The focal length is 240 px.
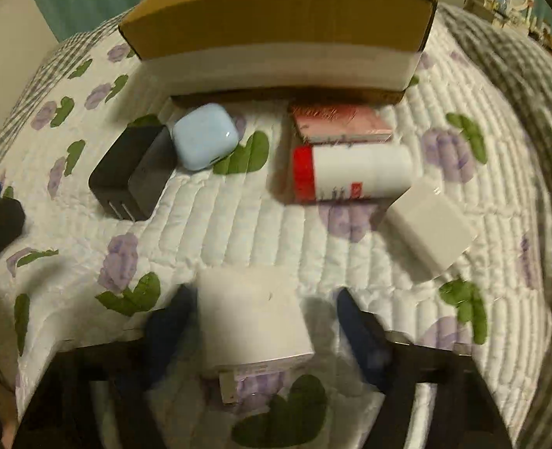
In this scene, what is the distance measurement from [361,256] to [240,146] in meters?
0.12

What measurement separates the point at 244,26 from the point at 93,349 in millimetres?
179

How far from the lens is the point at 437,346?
0.10 metres

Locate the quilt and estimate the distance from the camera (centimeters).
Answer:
(257, 232), 14.8 centimeters

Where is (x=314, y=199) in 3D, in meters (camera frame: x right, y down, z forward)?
(0.024, -0.015, 0.148)

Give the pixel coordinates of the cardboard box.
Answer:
(280, 14)

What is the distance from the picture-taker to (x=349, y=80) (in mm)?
150

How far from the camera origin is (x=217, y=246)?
142 mm

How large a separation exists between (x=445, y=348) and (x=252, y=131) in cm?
20.3

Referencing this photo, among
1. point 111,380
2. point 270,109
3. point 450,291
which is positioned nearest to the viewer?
point 111,380

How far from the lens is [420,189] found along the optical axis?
0.13 m

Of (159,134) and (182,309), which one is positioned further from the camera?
(159,134)

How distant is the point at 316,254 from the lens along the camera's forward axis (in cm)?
14.2

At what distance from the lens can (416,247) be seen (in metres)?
0.12

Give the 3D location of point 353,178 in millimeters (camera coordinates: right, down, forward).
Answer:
(46, -27, 134)

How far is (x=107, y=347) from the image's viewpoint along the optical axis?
0.194 feet

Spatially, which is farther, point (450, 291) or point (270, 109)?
point (270, 109)

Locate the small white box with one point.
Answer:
[253,318]

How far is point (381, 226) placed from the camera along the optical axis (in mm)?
144

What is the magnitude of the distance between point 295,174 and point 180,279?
0.304ft
